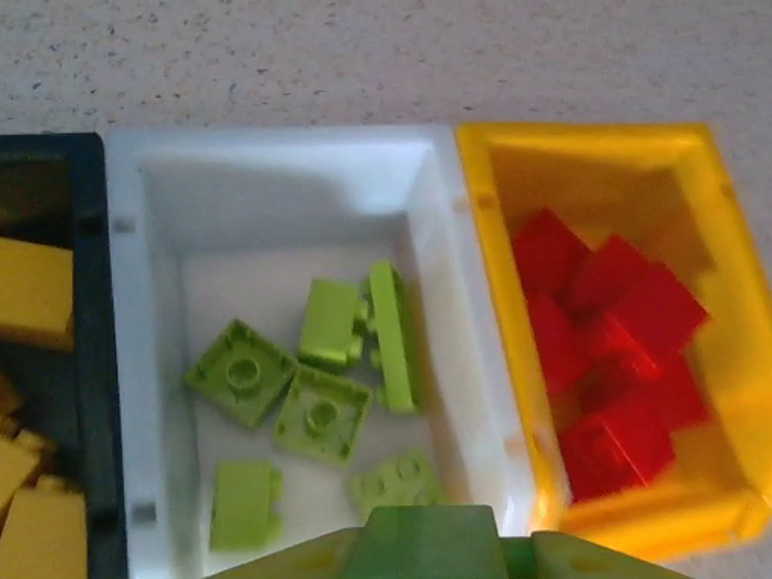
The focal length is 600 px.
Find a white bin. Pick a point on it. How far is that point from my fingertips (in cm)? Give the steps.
Where the fingertips would meet: at (450, 561), depth ≈ 9.3 cm
White bin: at (259, 146), depth ≈ 20.4 cm
Ahead = object depth - fingertip depth = 20.4 - 9.3 = 11.1 cm
Right of the fingertips ≈ -6.4 cm
Down from the fingertips ≈ -10.2 cm
Distance = √(ahead² + right² + down²) = √(11.1² + (-6.4)² + (-10.2)²) = 16.4 cm
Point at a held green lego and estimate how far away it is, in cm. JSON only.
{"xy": [420, 565], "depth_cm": 7.1}
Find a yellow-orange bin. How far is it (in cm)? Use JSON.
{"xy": [749, 357], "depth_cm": 24.5}
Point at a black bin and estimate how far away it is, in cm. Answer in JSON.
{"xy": [89, 357], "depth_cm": 17.2}
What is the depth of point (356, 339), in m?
0.242
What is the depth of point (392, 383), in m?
0.241
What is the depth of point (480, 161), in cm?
22.3
